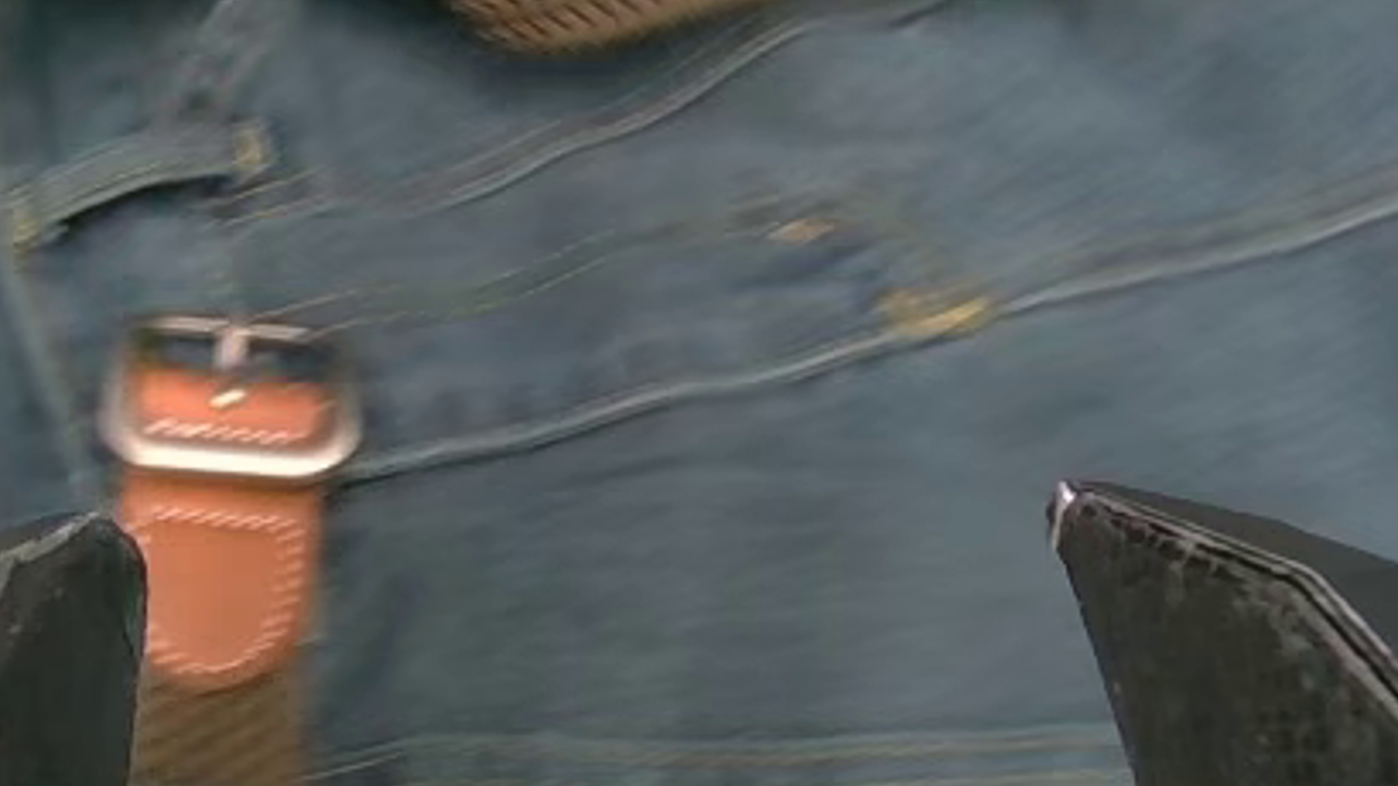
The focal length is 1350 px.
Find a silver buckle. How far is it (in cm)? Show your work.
Position in the image: (206, 456)
Endpoints: (102, 386), (357, 411)
Size in pixels = √((357 - 102)² + (411 - 386)²) = 256 px
True size ≈ 4.5 cm
Depth = focal length · true size / size in pixels = 1350 · 4.5 / 256 = 23.7 cm
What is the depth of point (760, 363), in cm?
25.4
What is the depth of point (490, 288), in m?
0.267
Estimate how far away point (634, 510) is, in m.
0.239
